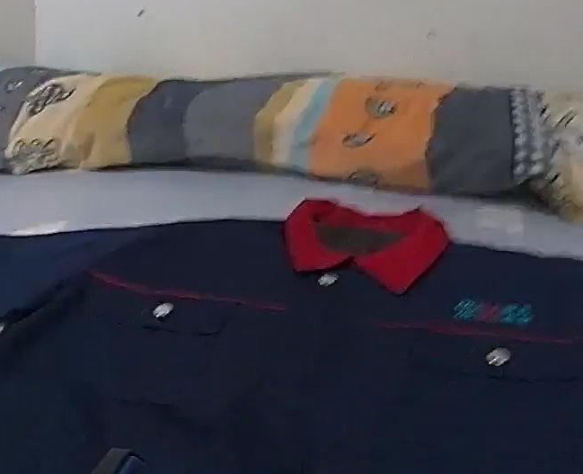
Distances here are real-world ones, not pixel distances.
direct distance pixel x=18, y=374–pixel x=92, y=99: 61 centimetres
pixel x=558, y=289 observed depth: 49 centimetres
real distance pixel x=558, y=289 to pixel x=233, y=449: 35 centimetres
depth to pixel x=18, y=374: 40 centimetres
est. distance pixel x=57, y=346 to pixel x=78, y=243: 21 centimetres
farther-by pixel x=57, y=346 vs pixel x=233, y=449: 10 centimetres
